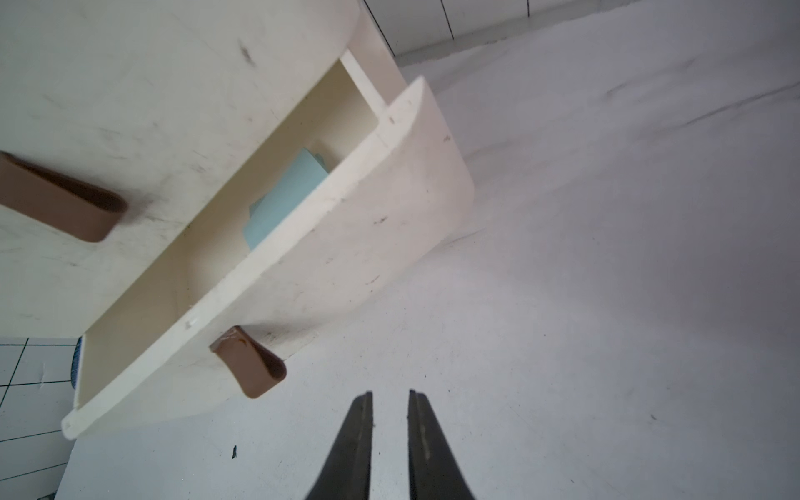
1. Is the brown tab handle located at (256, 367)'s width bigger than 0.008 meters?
Yep.
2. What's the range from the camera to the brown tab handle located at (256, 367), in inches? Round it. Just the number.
5
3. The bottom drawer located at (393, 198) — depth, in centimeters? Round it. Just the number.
11
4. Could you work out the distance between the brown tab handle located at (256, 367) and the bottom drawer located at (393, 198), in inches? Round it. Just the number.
4
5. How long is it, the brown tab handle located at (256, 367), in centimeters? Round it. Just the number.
3
